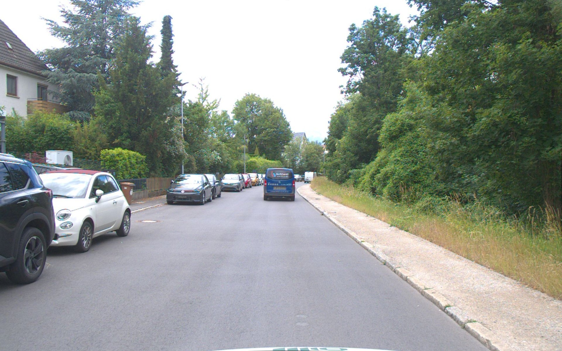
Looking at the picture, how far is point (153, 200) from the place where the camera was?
2472 centimetres

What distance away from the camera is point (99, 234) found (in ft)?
31.6

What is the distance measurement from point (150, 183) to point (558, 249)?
22.0 meters

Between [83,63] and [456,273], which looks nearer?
[456,273]

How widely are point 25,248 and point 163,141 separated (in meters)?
19.8

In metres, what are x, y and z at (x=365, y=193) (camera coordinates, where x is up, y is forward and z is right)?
(-0.99, 23.75, 4.02)

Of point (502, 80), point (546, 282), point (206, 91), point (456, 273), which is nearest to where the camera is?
point (546, 282)

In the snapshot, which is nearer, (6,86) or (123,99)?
(123,99)

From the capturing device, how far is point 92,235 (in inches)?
364

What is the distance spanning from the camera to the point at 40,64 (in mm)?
36540

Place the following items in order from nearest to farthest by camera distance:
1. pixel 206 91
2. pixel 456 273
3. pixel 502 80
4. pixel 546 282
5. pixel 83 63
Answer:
pixel 546 282
pixel 456 273
pixel 502 80
pixel 83 63
pixel 206 91

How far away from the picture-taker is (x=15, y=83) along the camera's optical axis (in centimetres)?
3498

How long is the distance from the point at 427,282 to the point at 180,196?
17209 millimetres

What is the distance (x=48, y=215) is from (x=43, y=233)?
0.86ft

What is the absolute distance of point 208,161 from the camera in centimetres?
4690

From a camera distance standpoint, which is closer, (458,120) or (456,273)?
(456,273)

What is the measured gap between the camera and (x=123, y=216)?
10973 millimetres

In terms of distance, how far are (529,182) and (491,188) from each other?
168 inches

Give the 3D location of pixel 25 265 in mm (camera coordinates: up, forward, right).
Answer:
(-1160, 6208, -3413)

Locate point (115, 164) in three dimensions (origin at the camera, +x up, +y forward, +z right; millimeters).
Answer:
(340, 20993, -7557)

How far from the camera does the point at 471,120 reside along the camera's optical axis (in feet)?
47.7

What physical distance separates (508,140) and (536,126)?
80 centimetres

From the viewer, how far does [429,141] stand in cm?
1465
